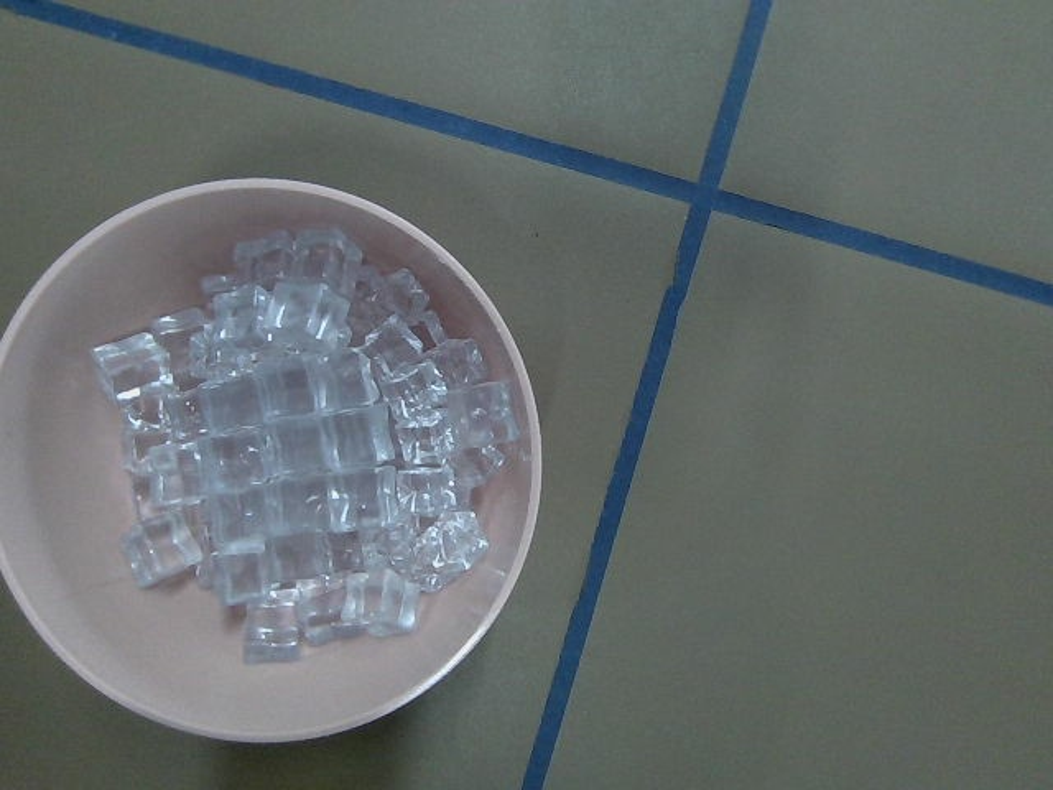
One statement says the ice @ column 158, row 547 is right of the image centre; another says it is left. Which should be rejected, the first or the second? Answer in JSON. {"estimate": "the first"}
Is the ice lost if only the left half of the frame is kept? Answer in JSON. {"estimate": "no"}
